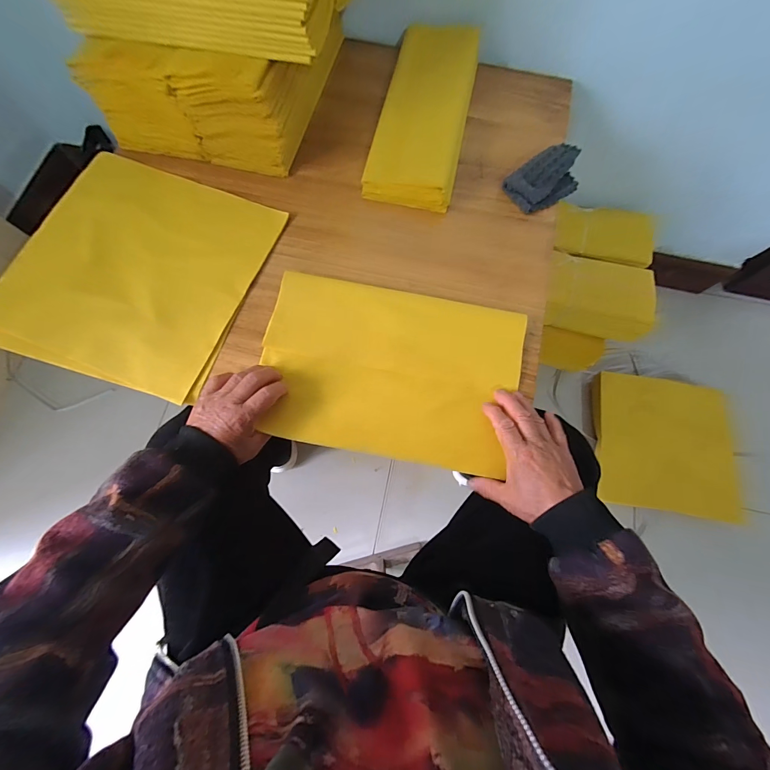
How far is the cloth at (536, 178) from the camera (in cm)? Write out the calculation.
Edges: (508, 196), (580, 148)
True size ≈ 12.6 cm
Apparent size = sqrt((580 - 508)^2 + (196 - 148)^2) = 87 px
Focal length ≈ 340 px
Depth = focal length * true size / apparent size = 340 * 12.6 / 87 = 49.2 cm
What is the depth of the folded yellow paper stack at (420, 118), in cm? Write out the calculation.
Edges: (442, 25), (403, 206)
True size ≈ 28.4 cm
Apparent size = sqrt((442 - 403)^2 + (206 - 25)^2) = 185 px
Depth = focal length * true size / apparent size = 340 * 28.4 / 185 = 52.2 cm
